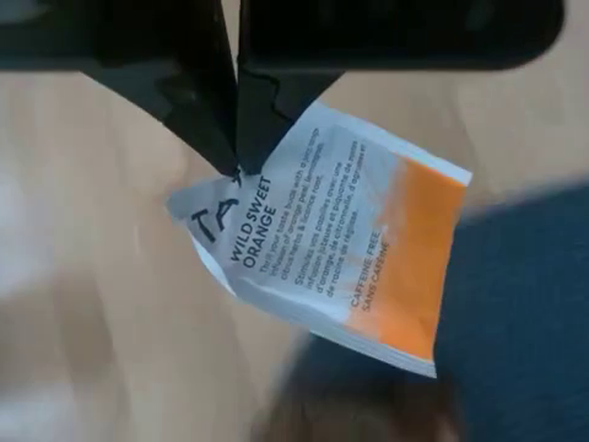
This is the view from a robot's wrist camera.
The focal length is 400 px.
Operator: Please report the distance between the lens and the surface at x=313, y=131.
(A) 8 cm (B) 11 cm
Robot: B
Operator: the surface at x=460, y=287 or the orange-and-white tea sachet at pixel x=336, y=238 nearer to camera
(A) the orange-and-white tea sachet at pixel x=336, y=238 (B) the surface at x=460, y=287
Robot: A
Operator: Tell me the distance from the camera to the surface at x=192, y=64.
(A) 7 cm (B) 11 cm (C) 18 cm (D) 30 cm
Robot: A
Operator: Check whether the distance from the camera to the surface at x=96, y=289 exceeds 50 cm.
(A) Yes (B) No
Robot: B
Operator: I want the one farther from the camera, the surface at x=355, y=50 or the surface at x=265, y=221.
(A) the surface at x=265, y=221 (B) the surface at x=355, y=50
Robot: A
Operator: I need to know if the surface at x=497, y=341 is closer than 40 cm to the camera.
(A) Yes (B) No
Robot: A
